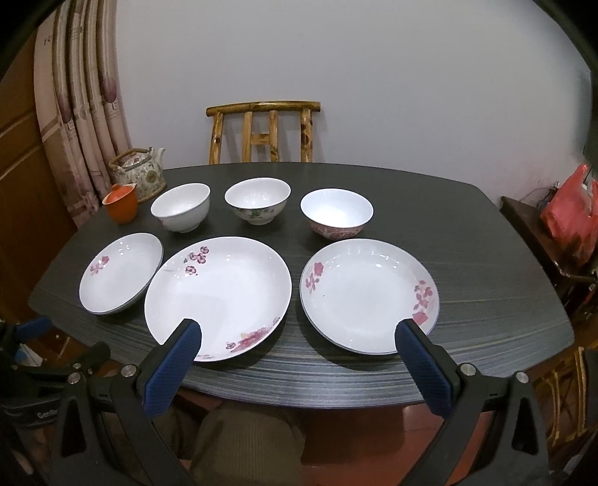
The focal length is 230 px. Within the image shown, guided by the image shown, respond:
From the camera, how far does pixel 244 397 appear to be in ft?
0.63

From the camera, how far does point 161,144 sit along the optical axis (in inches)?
30.41

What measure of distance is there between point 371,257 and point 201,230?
0.943ft

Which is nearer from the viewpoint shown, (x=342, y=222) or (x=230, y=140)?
(x=342, y=222)

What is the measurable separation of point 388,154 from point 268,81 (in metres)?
0.48

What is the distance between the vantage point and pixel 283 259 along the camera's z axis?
0.33 metres

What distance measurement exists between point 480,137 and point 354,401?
94.7 centimetres

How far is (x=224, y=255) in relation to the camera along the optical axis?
31.5 cm

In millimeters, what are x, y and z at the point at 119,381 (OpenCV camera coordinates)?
(-60, 42, 52)

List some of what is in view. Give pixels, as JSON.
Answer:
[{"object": "red bag", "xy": [572, 221]}]

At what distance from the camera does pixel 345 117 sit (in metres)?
0.66

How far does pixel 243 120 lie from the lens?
2.302 ft

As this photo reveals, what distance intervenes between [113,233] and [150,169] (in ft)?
0.60

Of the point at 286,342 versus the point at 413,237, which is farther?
the point at 413,237

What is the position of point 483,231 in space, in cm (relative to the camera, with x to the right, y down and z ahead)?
(42.5, -6.0, 40.4)

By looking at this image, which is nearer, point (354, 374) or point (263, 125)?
point (354, 374)

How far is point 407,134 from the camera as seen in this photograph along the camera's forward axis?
2.137 feet

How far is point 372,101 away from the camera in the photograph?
603mm
